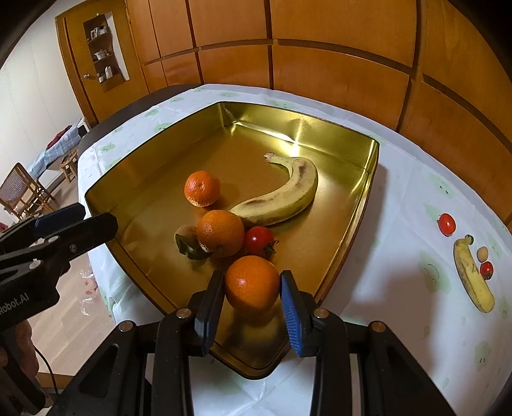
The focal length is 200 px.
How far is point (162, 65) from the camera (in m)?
0.743
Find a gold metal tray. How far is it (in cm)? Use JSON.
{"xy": [370, 179], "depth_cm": 15.6}
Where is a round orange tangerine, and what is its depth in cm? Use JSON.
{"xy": [252, 282], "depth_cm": 10.3}
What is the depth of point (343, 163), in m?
0.248
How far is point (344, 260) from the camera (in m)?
0.114
